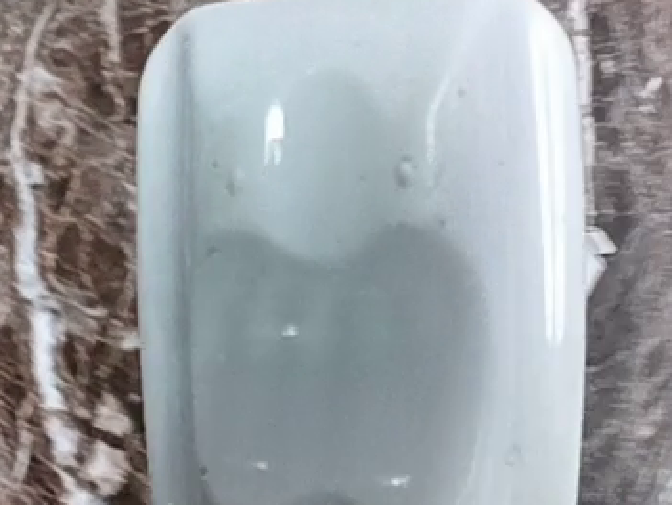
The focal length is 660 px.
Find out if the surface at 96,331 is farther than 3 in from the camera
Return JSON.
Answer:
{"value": true}
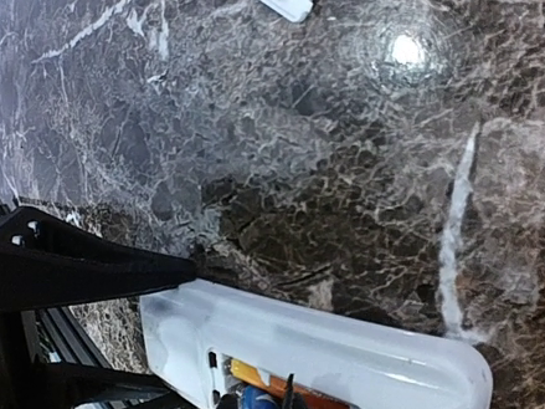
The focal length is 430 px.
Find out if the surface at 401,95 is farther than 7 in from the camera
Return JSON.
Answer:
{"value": false}
